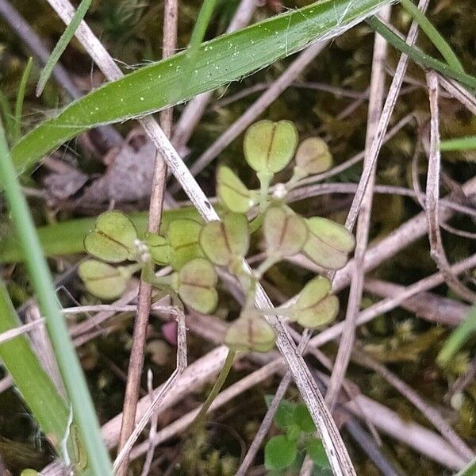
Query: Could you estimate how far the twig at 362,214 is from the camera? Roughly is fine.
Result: 69 millimeters
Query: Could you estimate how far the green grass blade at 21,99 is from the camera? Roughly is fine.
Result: 65 millimeters
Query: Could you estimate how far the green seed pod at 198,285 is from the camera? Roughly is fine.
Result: 51 millimeters
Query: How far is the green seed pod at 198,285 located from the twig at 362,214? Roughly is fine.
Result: 22 millimeters
